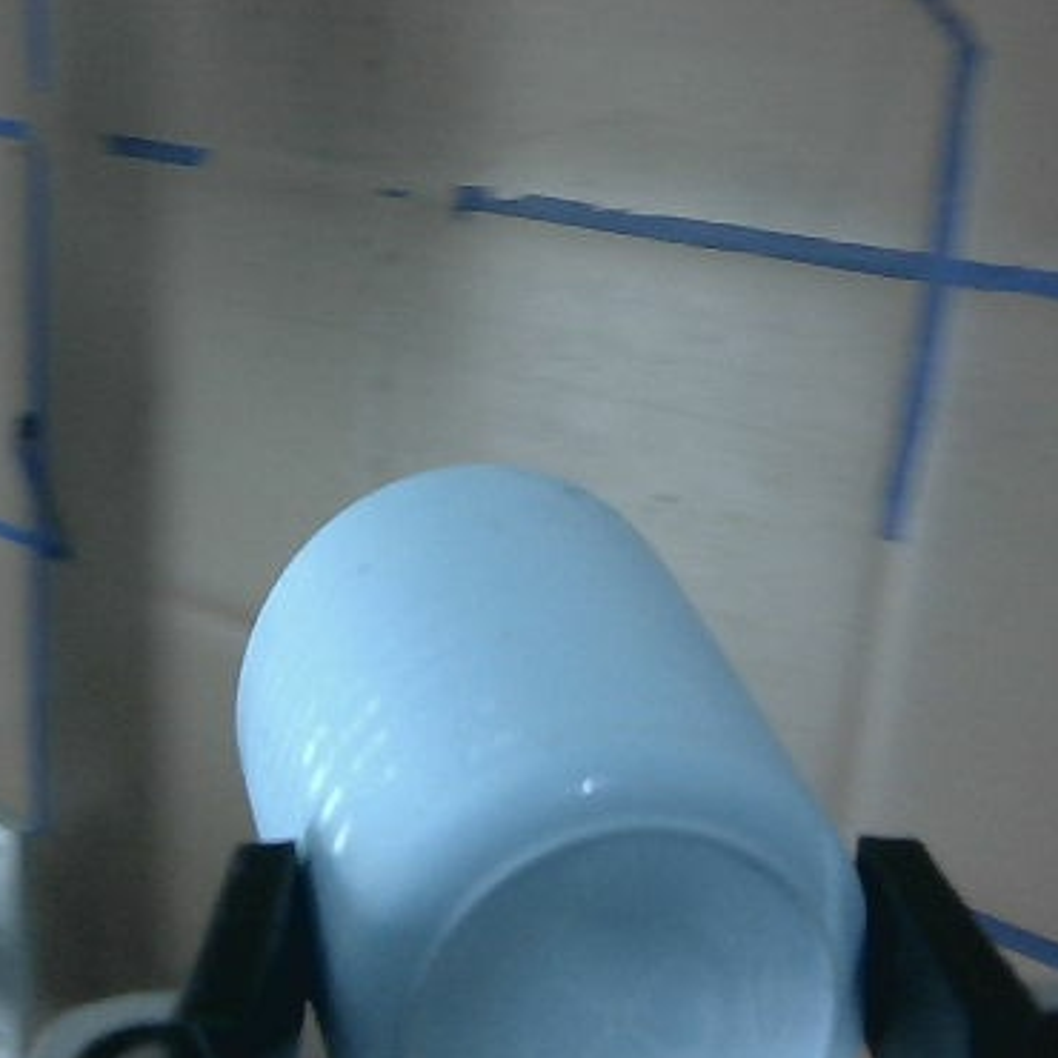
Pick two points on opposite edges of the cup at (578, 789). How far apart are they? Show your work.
Real span ≈ 6.5 cm
Opposite edges: (250, 789), (804, 789)
Span in pixels = 804 - 250 = 554 px
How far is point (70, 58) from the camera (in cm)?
70.1
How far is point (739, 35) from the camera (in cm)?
49.7
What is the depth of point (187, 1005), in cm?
11.7
